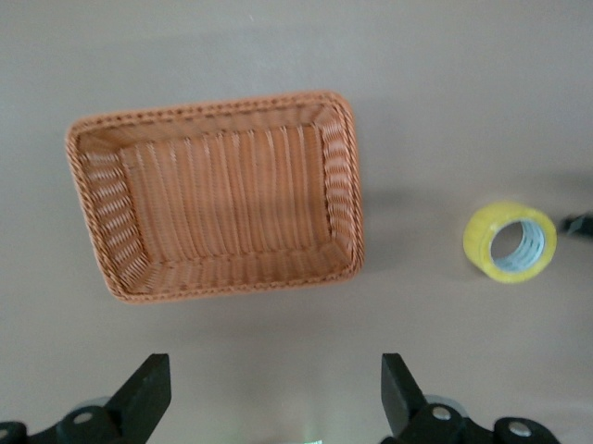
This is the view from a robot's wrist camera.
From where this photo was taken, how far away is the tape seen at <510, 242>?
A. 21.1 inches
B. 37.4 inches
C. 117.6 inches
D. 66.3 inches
A
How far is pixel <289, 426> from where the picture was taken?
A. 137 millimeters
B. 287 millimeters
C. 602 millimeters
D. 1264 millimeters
C
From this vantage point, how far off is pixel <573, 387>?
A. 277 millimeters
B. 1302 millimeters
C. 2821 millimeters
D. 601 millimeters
D
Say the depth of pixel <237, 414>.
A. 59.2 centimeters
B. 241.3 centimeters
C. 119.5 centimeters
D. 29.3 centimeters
A
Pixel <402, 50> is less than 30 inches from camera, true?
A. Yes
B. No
A
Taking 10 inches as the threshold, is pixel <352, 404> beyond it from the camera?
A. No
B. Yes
B
